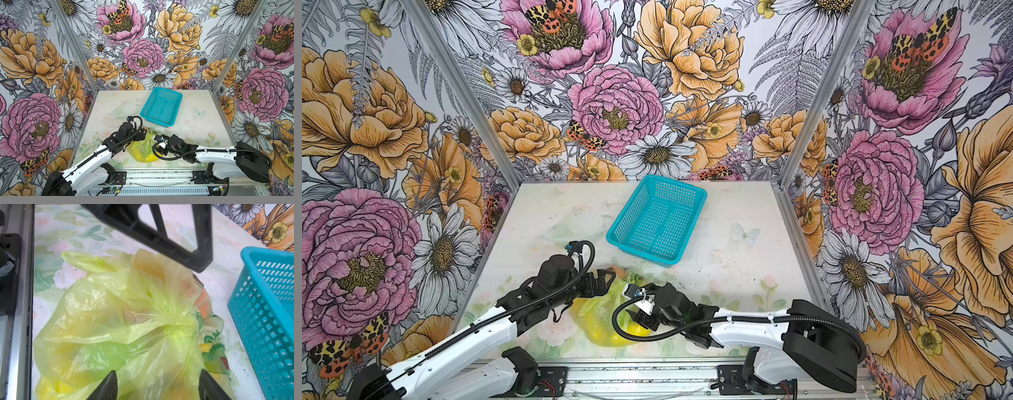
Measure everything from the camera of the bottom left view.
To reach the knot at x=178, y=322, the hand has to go right.
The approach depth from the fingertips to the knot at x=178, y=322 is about 1.8 in.
